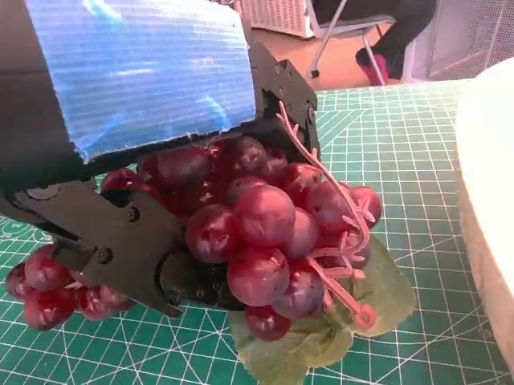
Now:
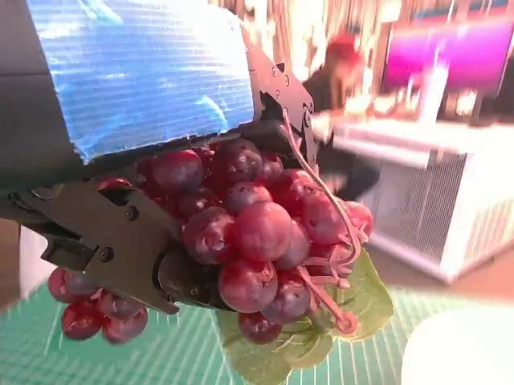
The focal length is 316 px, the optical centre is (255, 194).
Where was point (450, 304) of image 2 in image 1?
out of view
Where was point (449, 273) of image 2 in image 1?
out of view
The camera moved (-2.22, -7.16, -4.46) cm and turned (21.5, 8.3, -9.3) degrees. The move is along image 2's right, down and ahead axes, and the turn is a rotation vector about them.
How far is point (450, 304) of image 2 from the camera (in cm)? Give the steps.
In image 1: out of view, so can't triangulate
Depth: about 32.7 cm
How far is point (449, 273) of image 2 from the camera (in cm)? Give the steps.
In image 1: out of view, so can't triangulate
Depth: about 196.7 cm
